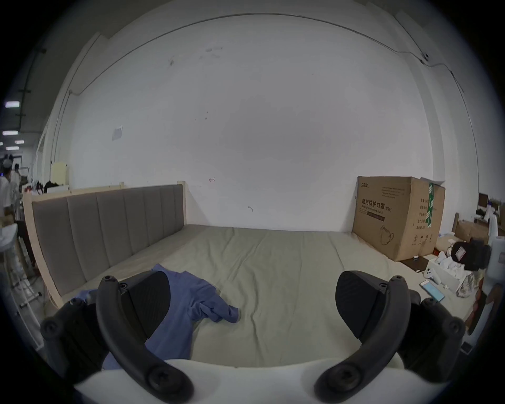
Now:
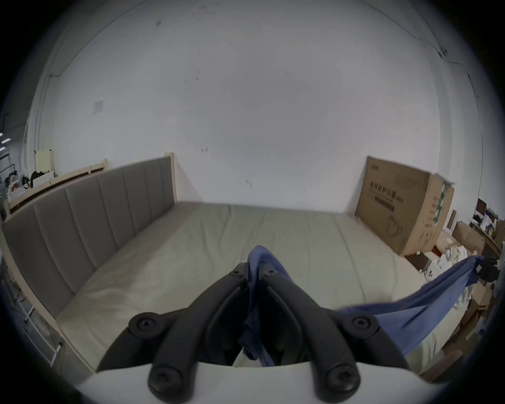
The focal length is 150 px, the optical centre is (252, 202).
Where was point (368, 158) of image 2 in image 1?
[359, 177]
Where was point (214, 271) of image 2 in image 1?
[215, 273]
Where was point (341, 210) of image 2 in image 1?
[337, 229]
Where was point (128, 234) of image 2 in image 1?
[142, 244]
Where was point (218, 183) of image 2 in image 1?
[224, 208]
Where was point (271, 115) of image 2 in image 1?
[267, 148]
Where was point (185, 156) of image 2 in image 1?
[195, 184]
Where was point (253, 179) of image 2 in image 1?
[254, 204]
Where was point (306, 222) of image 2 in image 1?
[302, 240]
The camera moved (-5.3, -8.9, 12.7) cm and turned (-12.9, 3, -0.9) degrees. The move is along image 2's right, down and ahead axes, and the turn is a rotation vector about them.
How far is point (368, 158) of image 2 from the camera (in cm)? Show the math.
Same point in image 1: (359, 177)
Lens distortion: too large to triangulate
Depth by eye ≈ 93.6 cm
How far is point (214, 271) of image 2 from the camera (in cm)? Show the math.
Same point in image 1: (215, 273)
Lens distortion: too large to triangulate
Depth by eye ≈ 50.0 cm
